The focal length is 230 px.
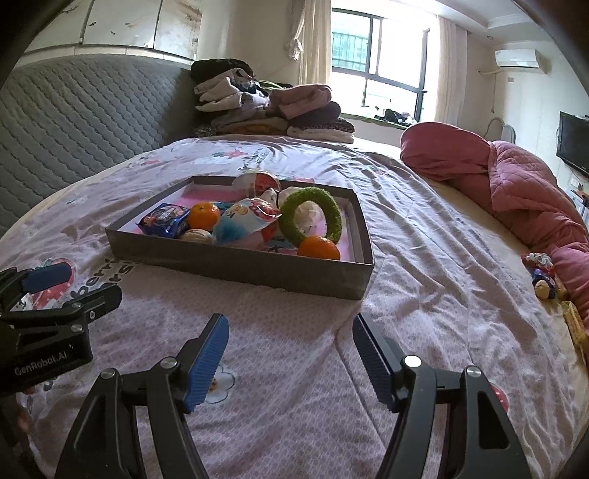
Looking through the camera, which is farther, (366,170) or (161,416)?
(366,170)

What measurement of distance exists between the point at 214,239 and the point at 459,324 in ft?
0.820

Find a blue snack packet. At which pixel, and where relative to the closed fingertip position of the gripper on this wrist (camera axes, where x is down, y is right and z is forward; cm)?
[164,220], offset (-8.1, -15.2, 10.6)

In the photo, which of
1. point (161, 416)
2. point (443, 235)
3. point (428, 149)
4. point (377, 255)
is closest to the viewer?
point (161, 416)

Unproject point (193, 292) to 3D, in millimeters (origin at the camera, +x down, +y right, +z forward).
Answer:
(30, -86, 181)

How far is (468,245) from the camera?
279mm

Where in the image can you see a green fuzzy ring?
(311, 217)

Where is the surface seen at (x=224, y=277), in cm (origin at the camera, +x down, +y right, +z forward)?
(1.8, -6.2, 20.1)

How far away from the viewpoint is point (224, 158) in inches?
22.88

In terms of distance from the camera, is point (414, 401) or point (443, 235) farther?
point (443, 235)

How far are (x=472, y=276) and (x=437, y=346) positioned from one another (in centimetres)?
15.6

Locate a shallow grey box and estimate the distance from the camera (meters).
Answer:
[236, 264], 0.192 meters

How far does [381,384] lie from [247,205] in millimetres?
180

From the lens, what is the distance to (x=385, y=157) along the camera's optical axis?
680 mm

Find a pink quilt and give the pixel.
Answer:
(515, 184)

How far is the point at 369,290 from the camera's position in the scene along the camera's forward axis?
0.658 feet

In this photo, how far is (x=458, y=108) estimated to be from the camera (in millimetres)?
1815

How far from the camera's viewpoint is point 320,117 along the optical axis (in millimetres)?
1081

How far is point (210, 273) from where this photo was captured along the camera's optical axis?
0.201 metres

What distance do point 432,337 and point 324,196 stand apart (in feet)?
0.593

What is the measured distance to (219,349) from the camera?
0.321 ft
